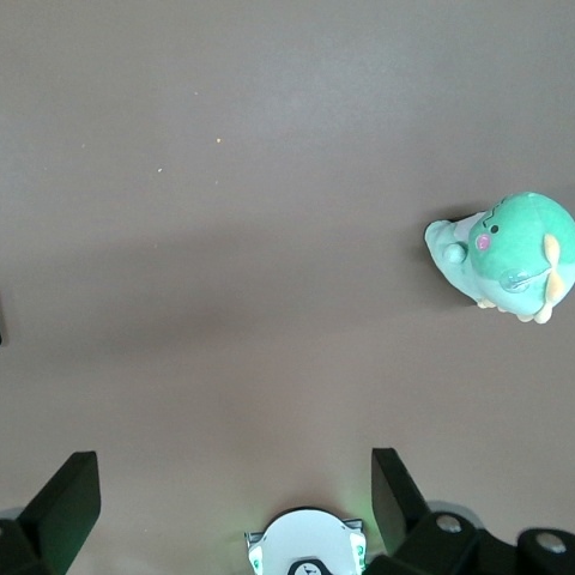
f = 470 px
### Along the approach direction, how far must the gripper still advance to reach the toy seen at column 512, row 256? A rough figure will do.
29 centimetres.

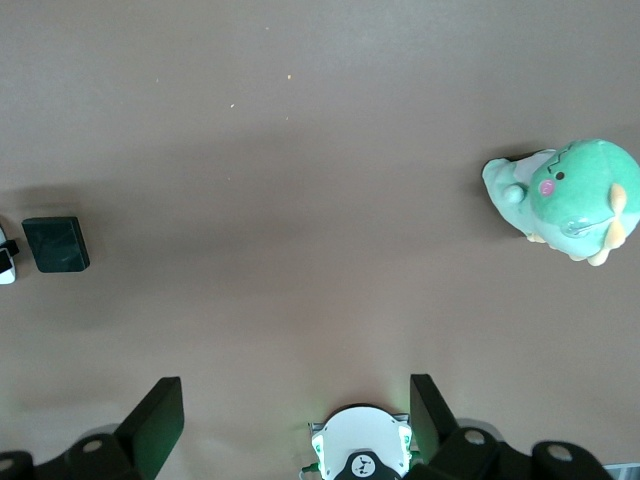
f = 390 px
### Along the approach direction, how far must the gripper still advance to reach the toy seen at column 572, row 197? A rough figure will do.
23 centimetres.

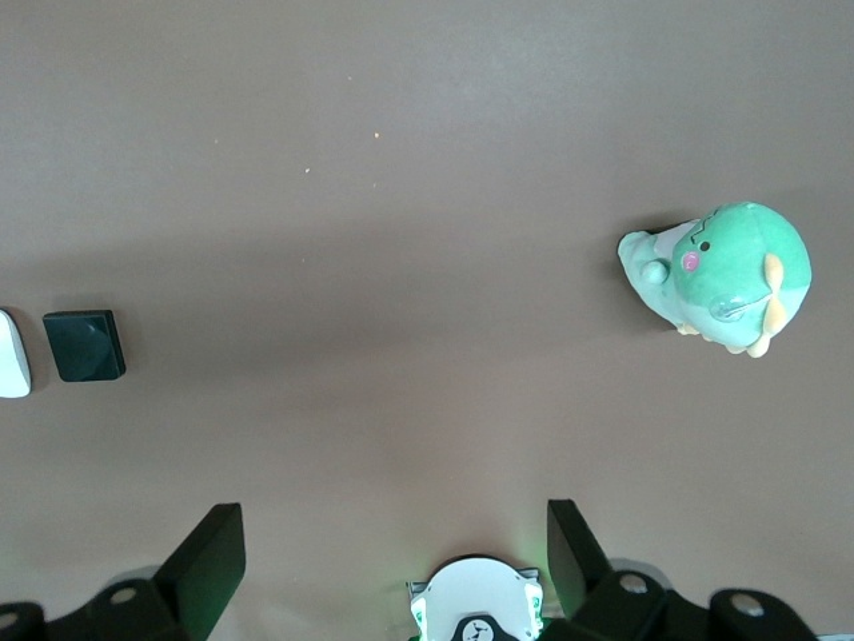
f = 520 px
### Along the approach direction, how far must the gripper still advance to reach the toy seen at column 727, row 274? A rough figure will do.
26 centimetres.

